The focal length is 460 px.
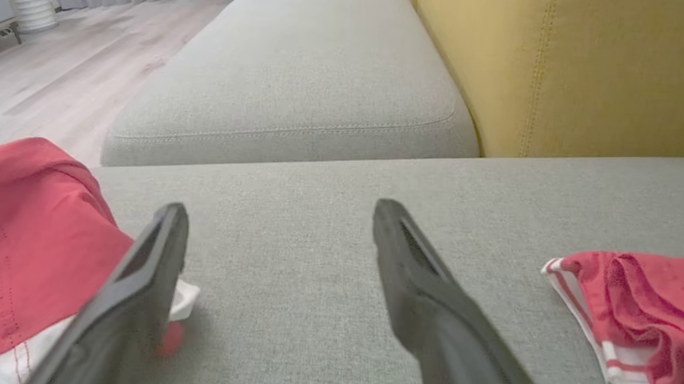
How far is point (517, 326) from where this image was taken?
28.1 centimetres

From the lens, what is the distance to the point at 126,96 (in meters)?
1.744

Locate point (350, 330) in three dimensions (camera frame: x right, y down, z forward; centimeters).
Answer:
(0.5, 8.2, 27.8)

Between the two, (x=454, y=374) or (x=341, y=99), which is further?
(x=341, y=99)

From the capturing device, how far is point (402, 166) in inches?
18.06

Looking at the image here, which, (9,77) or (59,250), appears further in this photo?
(9,77)

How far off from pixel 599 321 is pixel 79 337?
0.258 m

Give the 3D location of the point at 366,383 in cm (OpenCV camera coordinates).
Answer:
(1.2, 10.1, 25.0)

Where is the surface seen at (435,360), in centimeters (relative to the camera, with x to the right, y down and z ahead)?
(1.5, 2.8, 7.9)

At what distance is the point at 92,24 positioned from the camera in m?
3.011

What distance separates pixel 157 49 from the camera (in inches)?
90.90

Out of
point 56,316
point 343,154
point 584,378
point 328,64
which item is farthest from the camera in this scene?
point 328,64

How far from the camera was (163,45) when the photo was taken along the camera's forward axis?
2367 millimetres

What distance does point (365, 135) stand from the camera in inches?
24.87

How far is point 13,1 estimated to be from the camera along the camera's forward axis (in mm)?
2751

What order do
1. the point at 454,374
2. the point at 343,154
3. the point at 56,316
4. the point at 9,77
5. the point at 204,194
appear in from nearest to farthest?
the point at 454,374 → the point at 56,316 → the point at 204,194 → the point at 343,154 → the point at 9,77

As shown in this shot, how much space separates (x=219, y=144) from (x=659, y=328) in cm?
53.4

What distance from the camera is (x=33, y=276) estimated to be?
0.687 ft

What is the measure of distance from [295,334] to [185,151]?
0.438 metres

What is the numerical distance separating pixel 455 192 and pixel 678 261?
16.9 centimetres

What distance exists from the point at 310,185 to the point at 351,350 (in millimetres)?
193

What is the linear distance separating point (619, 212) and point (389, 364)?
23.4 centimetres

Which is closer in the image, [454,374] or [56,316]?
[454,374]
